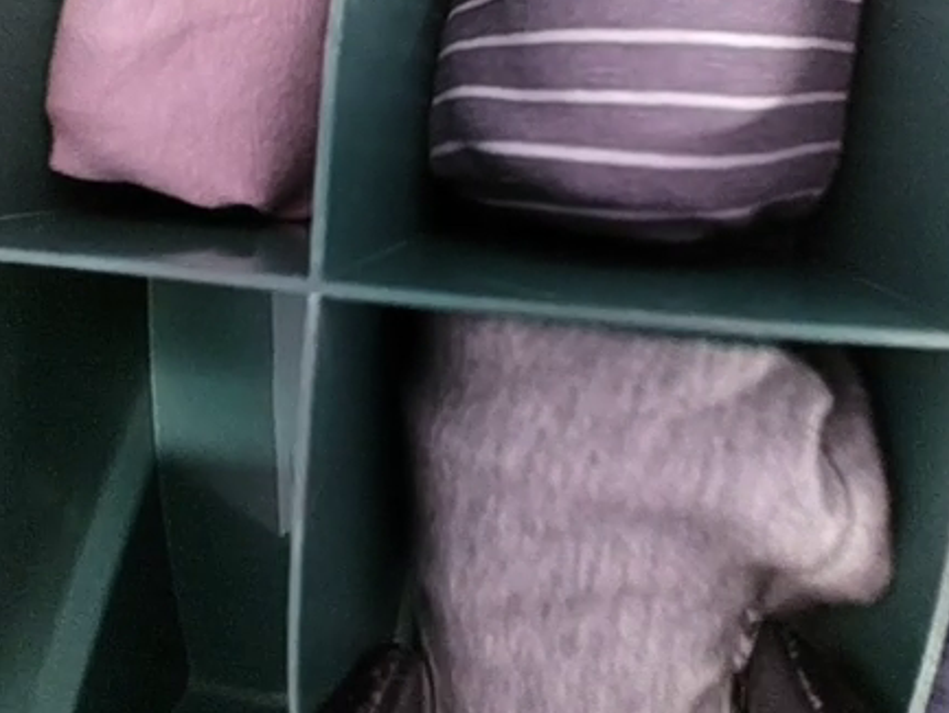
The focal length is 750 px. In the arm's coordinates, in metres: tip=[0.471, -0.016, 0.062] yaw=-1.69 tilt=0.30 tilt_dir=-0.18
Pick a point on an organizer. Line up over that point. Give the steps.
Organizer: pixel (145, 433)
Going straight down, the gripper lands at: (591, 676)
Gap right in the image ≈ -0.088 m
Gap up in the image ≈ 0.020 m
Image right, in the arm's axes = (cos(yaw), sin(yaw)) = (cos(-1.69), sin(-1.69)) = (-0.119, -0.993)
Image up, in the arm's axes = (-sin(yaw), cos(yaw)) = (0.993, -0.119)
Move = gap right × image right + gap up × image up = -0.088 × (-0.119, -0.993) + 0.020 × (0.993, -0.119) = (0.030, 0.085) m
Goal = tip + move = (0.471, -0.016) + (0.030, 0.085) = (0.501, 0.069) m
Distance to move = √(0.030² + 0.085²) = 0.090 m
Already lined up (within 0.02 m)? 0.090 ≥ 0.02, so no
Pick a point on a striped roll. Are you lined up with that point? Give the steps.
Striped roll: pixel (647, 44)
Going straight down, the gripper lands at: (591, 676)
Gap right in the image ≈ 0.007 m
Gap up in the image ≈ 0.078 m
Image right, in the arm's axes = (cos(yaw), sin(yaw)) = (cos(-1.69), sin(-1.69)) = (-0.119, -0.993)
Image up, in the arm's axes = (-sin(yaw), cos(yaw)) = (0.993, -0.119)
Move = gap right × image right + gap up × image up = 0.007 × (-0.119, -0.993) + 0.078 × (0.993, -0.119) = (0.077, -0.016) m
Goal = tip + move = (0.471, -0.016) + (0.077, -0.016) = (0.548, -0.032) m
Distance to move = √(0.077² + (-0.016)²) = 0.079 m
Lined up (within 0.02 m)? 0.079 ≥ 0.02, so no
